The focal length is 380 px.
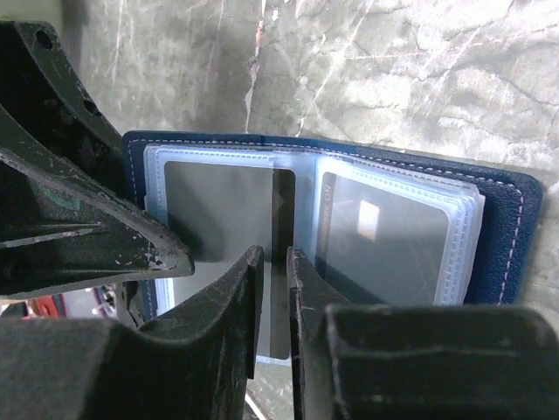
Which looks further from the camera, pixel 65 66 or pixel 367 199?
pixel 65 66

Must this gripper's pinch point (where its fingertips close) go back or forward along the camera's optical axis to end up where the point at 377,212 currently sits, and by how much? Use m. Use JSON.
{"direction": "back", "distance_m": 0.036}

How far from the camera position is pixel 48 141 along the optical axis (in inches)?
6.58

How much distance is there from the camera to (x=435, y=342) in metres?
0.031

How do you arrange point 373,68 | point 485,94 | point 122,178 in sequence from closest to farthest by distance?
point 485,94 < point 373,68 < point 122,178

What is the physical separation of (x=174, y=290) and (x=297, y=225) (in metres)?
0.064

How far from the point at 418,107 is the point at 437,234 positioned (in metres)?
0.039

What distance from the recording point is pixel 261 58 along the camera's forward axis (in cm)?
16.4

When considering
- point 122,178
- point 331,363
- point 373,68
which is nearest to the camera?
point 331,363

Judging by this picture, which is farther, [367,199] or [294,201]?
[294,201]

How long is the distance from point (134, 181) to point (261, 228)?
5.4cm

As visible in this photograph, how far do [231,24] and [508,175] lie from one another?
0.140 m

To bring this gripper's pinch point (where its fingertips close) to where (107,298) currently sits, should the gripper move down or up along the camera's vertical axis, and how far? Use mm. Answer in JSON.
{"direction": "down", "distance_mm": 87}

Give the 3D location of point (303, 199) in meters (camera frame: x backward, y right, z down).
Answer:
(-0.135, 0.009, -0.004)

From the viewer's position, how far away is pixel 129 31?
275 mm

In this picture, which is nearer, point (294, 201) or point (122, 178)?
point (294, 201)

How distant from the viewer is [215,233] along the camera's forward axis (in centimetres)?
14.8

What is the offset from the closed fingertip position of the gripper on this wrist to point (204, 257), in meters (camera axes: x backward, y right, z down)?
(-0.004, -0.028, 0.001)

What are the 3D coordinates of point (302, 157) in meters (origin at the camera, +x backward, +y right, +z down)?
(-0.131, 0.008, -0.018)

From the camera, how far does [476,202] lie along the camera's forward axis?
0.300 ft

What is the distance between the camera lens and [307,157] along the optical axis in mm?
131

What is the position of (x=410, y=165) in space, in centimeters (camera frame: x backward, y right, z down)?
(-11.3, 3.9, -1.3)

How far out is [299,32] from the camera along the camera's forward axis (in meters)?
0.145

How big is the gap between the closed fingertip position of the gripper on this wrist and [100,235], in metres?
0.070

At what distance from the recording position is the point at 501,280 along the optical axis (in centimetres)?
9.6

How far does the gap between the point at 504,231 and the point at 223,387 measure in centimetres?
7.6

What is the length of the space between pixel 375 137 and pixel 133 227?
93 mm
